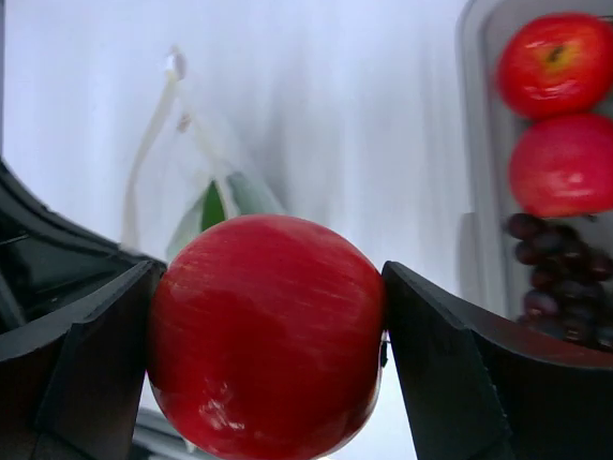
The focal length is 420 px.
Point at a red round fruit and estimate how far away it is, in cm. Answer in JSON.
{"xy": [267, 324], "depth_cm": 10.5}
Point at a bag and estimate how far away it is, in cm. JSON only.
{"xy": [179, 191], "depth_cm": 53.9}
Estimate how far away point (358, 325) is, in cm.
10.9
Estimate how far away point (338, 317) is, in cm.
10.7
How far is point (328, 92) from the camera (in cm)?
44.2
